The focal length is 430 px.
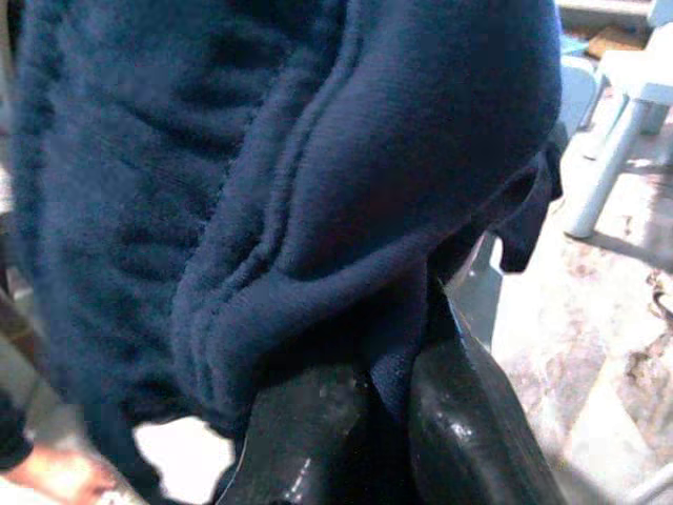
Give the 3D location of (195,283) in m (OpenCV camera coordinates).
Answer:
(-0.025, 0.006, 0.075)

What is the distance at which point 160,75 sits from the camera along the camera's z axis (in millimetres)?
71

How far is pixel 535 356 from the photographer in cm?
89.3

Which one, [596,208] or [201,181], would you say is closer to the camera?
[201,181]

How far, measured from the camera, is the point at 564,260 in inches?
41.61

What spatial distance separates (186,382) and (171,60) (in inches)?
2.46

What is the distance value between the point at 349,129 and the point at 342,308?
0.03 metres

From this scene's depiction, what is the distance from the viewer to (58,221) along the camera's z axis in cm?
9.3

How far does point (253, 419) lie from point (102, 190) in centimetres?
5.7

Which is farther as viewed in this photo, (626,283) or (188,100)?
(626,283)

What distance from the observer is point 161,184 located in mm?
76

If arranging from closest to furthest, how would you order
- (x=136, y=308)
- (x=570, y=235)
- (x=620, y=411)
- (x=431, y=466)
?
(x=431, y=466), (x=136, y=308), (x=620, y=411), (x=570, y=235)

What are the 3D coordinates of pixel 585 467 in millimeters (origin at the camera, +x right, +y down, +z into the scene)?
(450, 397, 770)

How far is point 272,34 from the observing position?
0.07m

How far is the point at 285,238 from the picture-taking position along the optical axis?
0.202 ft

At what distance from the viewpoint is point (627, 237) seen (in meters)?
1.10

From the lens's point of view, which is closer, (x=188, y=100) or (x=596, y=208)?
(x=188, y=100)

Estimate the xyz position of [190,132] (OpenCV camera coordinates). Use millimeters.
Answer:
(-25, -20, 72)

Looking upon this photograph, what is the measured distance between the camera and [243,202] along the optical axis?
0.07m

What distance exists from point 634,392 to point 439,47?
1.03 metres

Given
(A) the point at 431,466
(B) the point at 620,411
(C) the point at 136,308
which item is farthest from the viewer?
(B) the point at 620,411

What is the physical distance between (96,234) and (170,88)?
0.04m

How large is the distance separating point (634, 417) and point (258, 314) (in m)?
1.00
